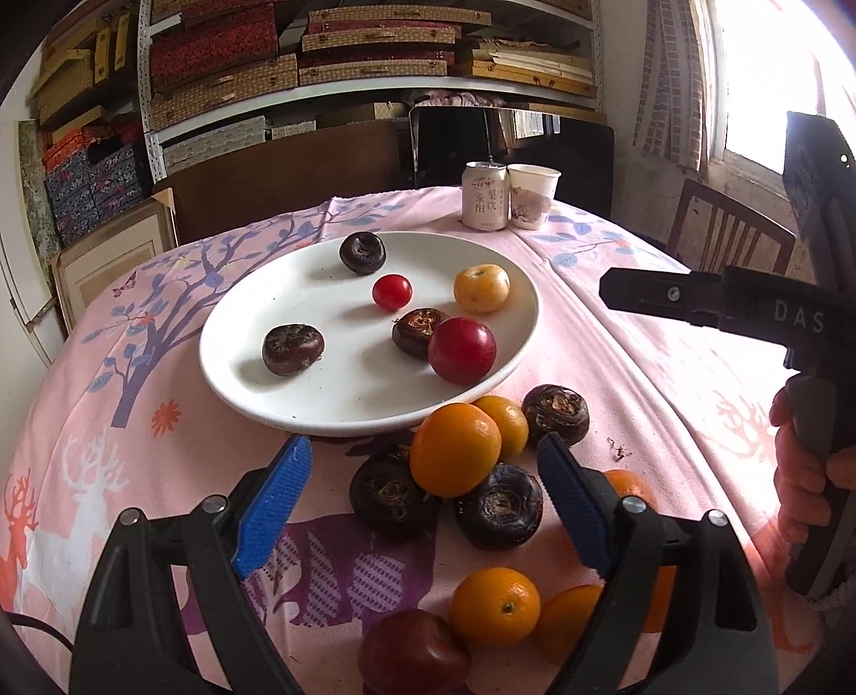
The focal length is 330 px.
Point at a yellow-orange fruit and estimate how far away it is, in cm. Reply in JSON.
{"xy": [482, 287], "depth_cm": 23.5}
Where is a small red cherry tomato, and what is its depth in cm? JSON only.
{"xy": [392, 292], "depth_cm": 25.2}
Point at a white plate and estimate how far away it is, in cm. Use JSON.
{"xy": [369, 342], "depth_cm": 23.5}
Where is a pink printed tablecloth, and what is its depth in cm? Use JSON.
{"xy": [616, 332], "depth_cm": 24.4}
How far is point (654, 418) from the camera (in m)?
0.176
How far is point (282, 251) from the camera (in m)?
0.398
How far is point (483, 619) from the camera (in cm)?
8.3
